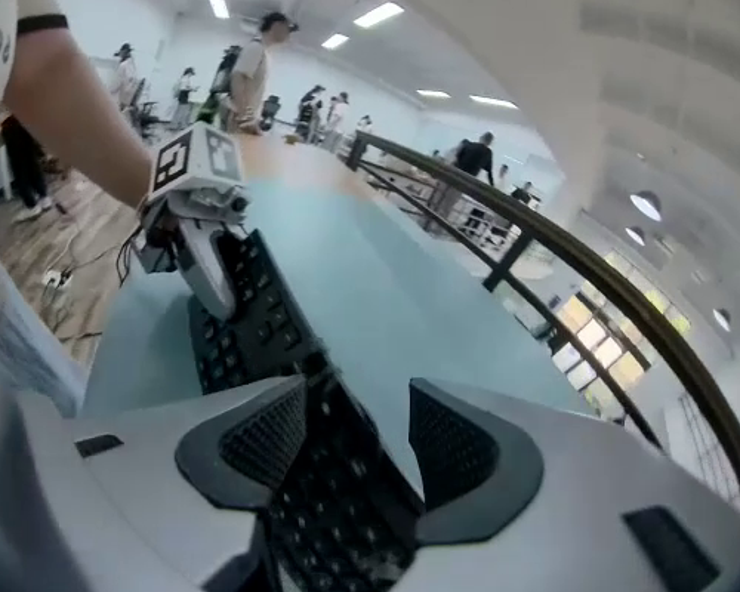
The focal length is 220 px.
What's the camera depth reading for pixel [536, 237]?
approximately 0.64 meters

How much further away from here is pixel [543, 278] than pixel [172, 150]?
approximately 6.34 meters

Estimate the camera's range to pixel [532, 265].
approximately 5.52 meters

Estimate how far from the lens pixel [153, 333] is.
approximately 0.20 meters

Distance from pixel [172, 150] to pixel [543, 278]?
approximately 8.72 meters

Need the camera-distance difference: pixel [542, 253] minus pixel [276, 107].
approximately 1.89 meters

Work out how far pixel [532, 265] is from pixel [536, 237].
approximately 6.32 meters

